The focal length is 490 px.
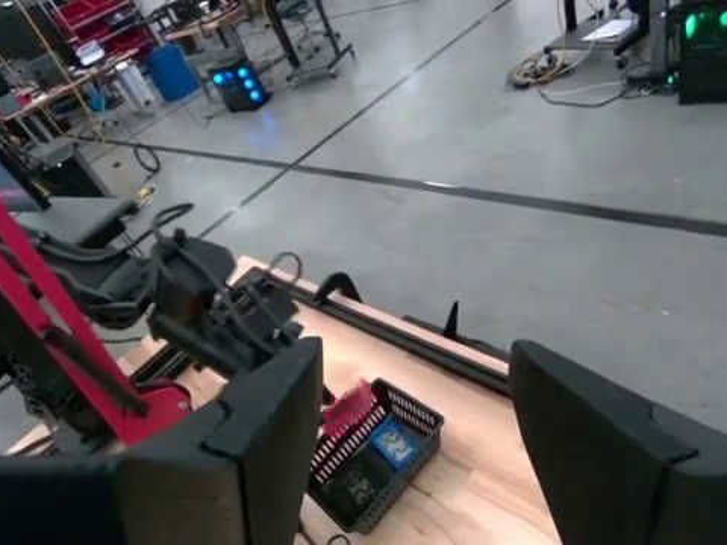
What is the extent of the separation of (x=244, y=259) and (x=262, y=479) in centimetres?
103.2

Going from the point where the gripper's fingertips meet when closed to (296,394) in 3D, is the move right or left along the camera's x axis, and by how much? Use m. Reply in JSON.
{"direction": "left", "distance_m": 0.024}

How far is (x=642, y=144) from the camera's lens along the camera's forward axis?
2.479m

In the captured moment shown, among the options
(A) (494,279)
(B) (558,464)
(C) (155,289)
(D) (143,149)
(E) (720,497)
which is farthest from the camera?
(D) (143,149)

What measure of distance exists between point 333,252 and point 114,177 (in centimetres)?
342.4

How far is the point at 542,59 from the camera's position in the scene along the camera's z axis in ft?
11.889

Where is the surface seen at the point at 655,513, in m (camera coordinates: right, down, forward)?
(0.036, 0.030, 0.060)

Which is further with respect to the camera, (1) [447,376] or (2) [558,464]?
(1) [447,376]

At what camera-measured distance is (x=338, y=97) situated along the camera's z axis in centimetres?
468.2

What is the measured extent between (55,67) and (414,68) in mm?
3583

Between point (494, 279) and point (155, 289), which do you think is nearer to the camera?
point (155, 289)

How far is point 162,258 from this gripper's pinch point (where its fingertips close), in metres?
0.400

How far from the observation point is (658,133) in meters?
2.499

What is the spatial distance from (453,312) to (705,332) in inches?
38.83

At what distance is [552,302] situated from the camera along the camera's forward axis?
1896mm

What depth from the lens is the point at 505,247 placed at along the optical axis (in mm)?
2244

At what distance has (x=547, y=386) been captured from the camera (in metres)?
0.087

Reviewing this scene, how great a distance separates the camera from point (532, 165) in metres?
2.691

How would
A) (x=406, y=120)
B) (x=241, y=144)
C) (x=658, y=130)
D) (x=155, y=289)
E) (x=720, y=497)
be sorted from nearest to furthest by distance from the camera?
(x=720, y=497) < (x=155, y=289) < (x=658, y=130) < (x=406, y=120) < (x=241, y=144)

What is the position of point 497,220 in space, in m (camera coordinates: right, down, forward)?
(0.661, -0.258, 2.412)

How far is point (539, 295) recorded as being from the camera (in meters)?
1.939

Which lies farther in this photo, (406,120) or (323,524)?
(406,120)

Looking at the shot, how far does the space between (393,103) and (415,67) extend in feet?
2.470

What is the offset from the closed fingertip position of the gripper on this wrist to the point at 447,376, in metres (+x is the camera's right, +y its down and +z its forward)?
(0.098, 0.117, 0.535)

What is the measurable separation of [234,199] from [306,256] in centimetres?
124.0

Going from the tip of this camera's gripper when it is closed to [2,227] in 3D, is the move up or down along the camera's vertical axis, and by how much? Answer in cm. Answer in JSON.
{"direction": "up", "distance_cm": 4.3}

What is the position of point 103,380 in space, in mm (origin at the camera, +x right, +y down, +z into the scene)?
(-165, 69, 313)
